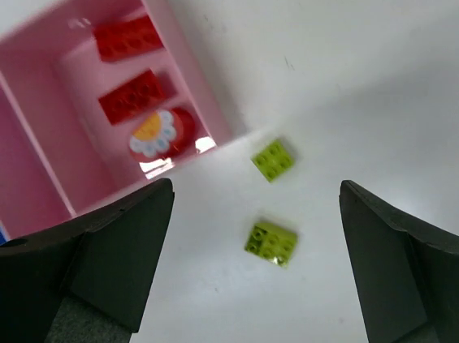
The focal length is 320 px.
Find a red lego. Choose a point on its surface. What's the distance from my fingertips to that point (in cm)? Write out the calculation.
Where the fingertips would meet: at (254, 187), depth ≈ 14.9 cm
Red lego: at (140, 93), depth ≈ 31.1 cm
Ahead = object depth - fingertip depth = 31.1 - 14.9 = 16.2 cm
Right of the fingertips ≈ -11.9 cm
Down from the fingertips ≈ -7.0 cm
Distance = √(ahead² + right² + down²) = √(16.2² + (-11.9)² + (-7.0)²) = 21.3 cm
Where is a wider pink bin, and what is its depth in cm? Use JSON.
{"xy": [69, 164], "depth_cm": 29.9}
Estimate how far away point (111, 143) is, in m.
0.34
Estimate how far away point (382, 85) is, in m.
0.31
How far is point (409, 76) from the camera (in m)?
0.30
